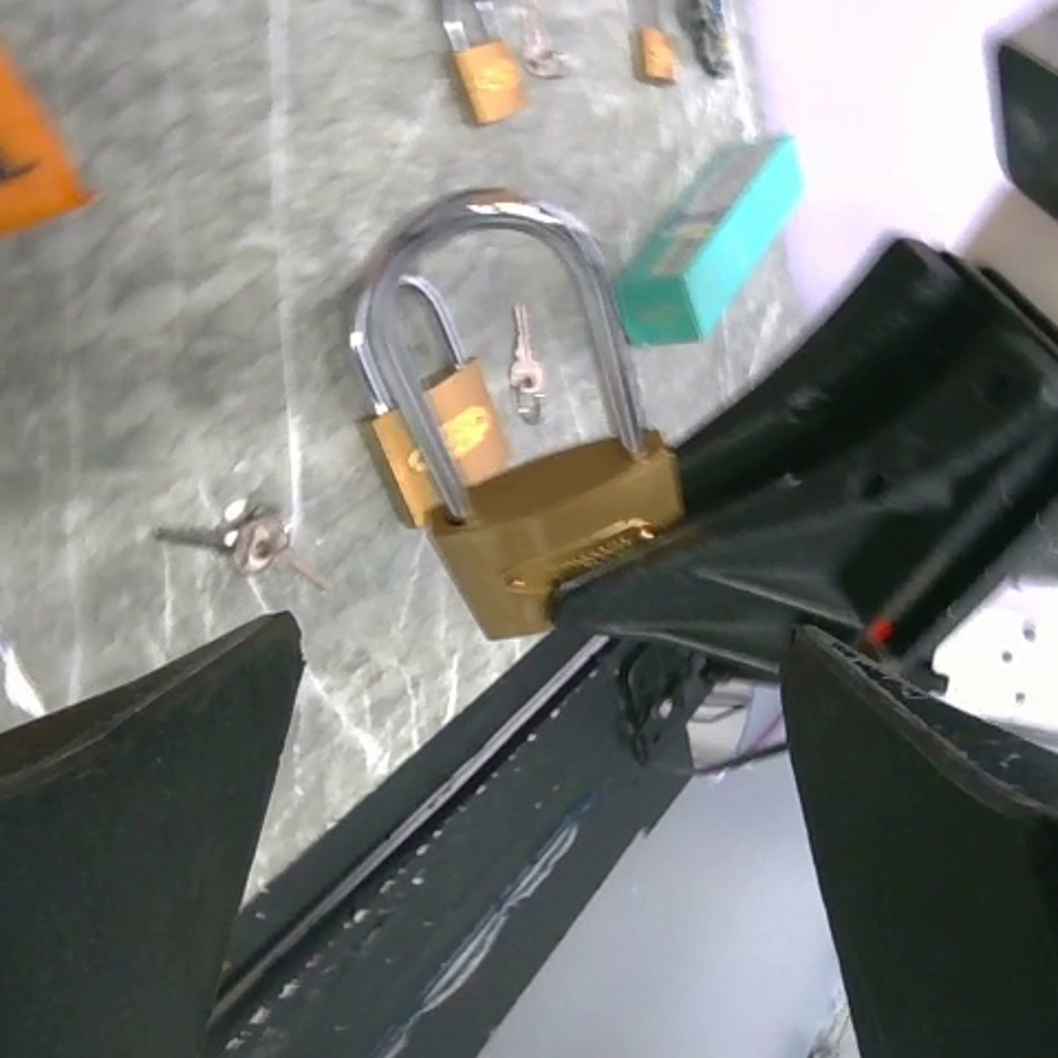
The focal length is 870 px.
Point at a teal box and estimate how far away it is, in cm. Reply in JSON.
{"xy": [719, 230], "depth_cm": 48.5}
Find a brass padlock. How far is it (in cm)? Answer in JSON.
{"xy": [490, 76], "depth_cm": 38.9}
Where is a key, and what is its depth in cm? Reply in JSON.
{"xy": [523, 375], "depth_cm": 42.7}
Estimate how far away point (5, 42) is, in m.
0.245
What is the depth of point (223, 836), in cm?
11.6
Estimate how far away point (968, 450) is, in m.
0.182
